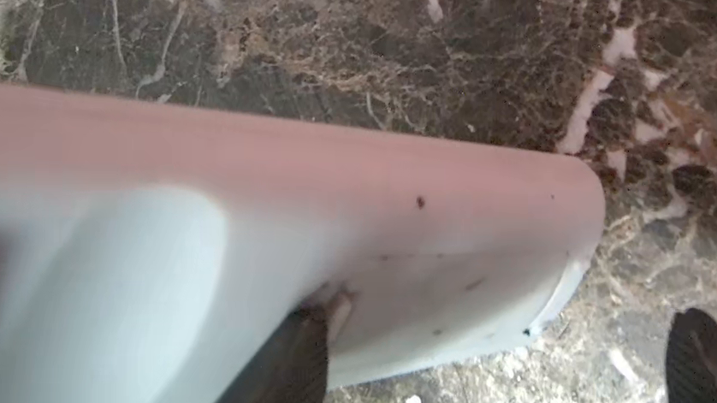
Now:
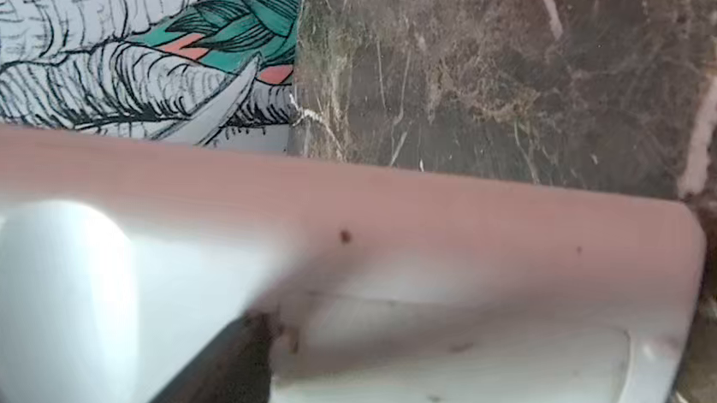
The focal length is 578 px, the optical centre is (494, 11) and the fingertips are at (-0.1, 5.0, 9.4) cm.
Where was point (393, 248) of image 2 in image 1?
[451, 209]
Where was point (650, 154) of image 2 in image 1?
[532, 124]
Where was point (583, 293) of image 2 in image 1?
[552, 229]
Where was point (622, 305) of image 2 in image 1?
[570, 234]
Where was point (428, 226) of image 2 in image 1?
[471, 188]
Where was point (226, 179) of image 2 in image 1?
[319, 160]
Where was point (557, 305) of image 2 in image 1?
[535, 246]
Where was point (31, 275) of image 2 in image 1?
[86, 280]
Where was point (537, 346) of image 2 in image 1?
[515, 280]
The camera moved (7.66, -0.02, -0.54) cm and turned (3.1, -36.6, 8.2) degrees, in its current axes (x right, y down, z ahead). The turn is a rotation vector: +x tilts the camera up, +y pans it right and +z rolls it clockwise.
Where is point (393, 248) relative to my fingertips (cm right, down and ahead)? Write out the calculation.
Same point in image 1: (451, 209)
Lens distortion: small
Corrected for the turn = (451, 209) rotated by (-3.1, 36.6, -8.2) degrees = (905, 264)
Parallax in x = 905 − 393 = 512 px
Pixels from centre = 905 − 494 = 411 px
Depth = (focal length × move right − pixels from centre × move ahead) ÷ parallax = (578 × 7.66 − 411 × (-0.54)) ÷ 512 = (4427.48 − (-221.94)) ÷ 512 = 4649.42 ÷ 512 = 9.1 cm
Right of the camera ≈ -1.6 cm
Down from the camera ≈ 3.5 cm
Offset = (right, down, depth) − fingertips = (-1.6, 3.5, 9.1) − (-0.1, 5.0, 9.4) = (-1.5, -1.5, -0.3) cm
Would closing now pinch that exact spot? maybe
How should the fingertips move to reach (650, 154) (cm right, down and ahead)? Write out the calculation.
Same point in image 1: (532, 124)
Lens distortion: small
Corrected for the turn = (532, 124) rotated by (-3.1, 36.6, -8.2) degrees = (1016, 158)
Parallax in x = 1016 − 650 = 366 px
Pixels from centre = 1016 − 494 = 522 px
Depth = (focal length × move right − pixels from centre × move ahead) ÷ parallax = (578 × 7.66 − 522 × (-0.54)) ÷ 366 = (4427.48 − (-281.88)) ÷ 366 = 4709.36 ÷ 366 = 12.9 cm
Right of the camera ≈ 3.5 cm
Down from the camera ≈ 3.0 cm
Offset = (right, down, depth) − fingertips = (3.5, 3.0, 12.9) − (-0.1, 5.0, 9.4) = (3.6, -2.0, 3.5) cm
Would closing now pinch that exact spot? no
